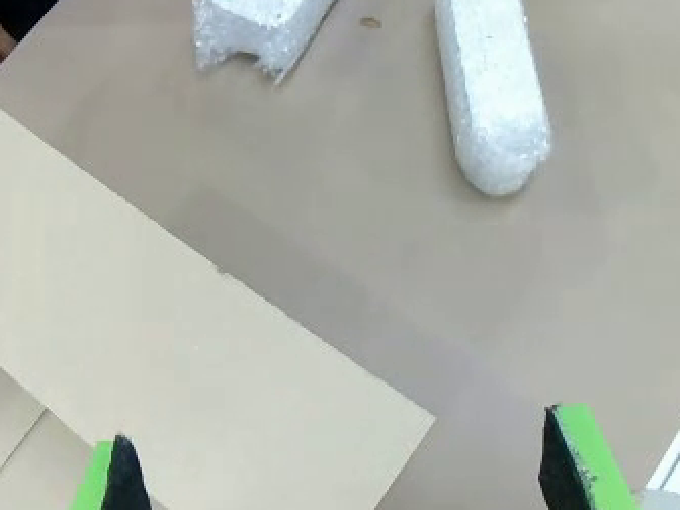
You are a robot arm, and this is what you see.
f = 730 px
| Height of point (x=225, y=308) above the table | 107 mm |
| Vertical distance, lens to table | 487 mm |
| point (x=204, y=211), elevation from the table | 0 mm |
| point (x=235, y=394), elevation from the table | 108 mm |
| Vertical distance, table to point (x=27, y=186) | 108 mm |
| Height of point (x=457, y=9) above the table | 77 mm |
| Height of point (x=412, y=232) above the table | 0 mm |
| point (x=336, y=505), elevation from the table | 107 mm |
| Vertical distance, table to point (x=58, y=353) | 109 mm |
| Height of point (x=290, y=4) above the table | 51 mm |
